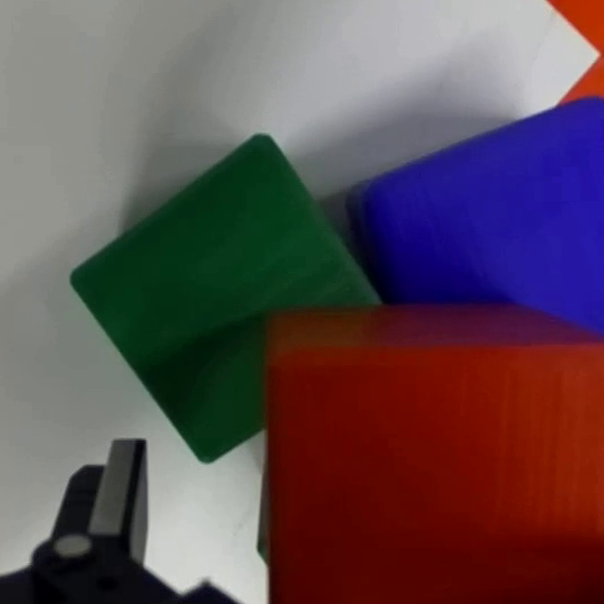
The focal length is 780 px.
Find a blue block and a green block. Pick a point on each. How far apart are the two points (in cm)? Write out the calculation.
Blue block: pixel (512, 220), depth: about 14.8 cm
Green block: pixel (215, 283), depth: about 15.6 cm
Difference in the image plane: about 5.7 cm
Depth difference = 15.6 - 14.8 = 0.8 cm
Distance = sqrt(difference in the image plane^2 + depth difference^2) = sqrt(5.7^2 + 0.8^2) = 5.8 cm
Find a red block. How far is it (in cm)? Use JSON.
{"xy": [454, 478], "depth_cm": 11.0}
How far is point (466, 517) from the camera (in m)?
0.111
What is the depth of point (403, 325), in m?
0.125
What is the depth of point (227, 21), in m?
0.192
